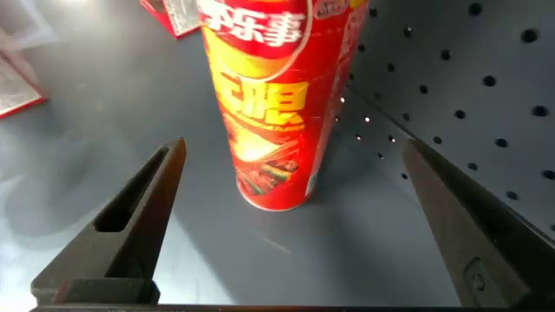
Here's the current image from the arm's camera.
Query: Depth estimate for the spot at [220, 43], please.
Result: approximately 10.9 cm
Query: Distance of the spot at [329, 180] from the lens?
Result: approximately 26.1 cm
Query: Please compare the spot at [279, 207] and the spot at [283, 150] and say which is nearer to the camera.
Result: the spot at [283, 150]
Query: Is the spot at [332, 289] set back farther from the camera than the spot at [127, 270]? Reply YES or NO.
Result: YES
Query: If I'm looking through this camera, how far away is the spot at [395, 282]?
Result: approximately 21.6 cm
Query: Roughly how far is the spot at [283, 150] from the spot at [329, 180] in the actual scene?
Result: approximately 11.7 cm
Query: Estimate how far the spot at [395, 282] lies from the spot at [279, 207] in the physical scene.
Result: approximately 10.5 cm
